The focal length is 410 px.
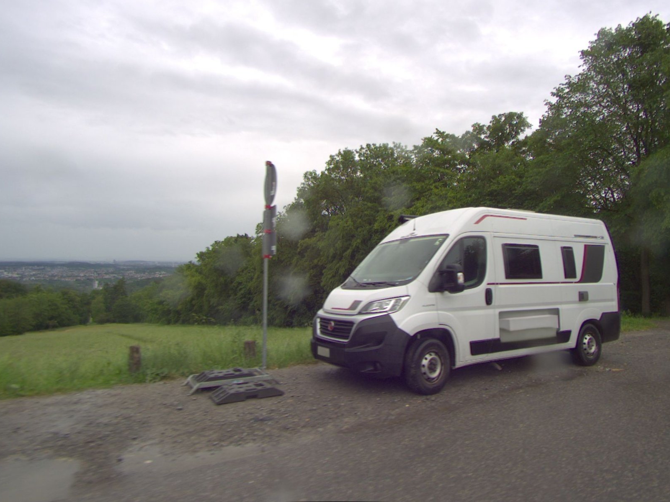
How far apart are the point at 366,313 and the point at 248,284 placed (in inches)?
2425

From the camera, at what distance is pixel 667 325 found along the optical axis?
1169 centimetres

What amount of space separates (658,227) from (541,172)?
7186 mm

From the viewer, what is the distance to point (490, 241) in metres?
5.82

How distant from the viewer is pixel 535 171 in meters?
22.6

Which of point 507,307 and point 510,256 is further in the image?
point 510,256

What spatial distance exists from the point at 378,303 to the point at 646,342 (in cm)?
672

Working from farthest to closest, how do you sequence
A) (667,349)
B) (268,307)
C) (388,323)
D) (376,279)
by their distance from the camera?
(268,307)
(667,349)
(376,279)
(388,323)

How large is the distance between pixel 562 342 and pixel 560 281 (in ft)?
3.13

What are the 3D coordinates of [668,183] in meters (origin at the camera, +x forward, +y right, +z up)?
(16.51, 13.48, 2.62)

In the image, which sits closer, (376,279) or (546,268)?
(376,279)

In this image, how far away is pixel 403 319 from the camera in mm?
4953

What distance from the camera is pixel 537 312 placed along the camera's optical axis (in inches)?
243

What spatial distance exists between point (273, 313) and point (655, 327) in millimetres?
51433

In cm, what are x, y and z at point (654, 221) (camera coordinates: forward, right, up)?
(1726, 1349, 121)

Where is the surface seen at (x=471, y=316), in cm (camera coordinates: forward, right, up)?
(549, 183, -85)

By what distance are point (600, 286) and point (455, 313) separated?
3415 millimetres

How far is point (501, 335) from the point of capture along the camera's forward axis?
5.90 metres

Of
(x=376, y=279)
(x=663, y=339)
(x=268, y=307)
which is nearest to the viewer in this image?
(x=376, y=279)

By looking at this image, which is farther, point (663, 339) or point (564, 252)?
point (663, 339)

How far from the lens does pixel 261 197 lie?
6.02m

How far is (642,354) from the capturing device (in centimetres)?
708

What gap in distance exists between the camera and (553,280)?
641 cm
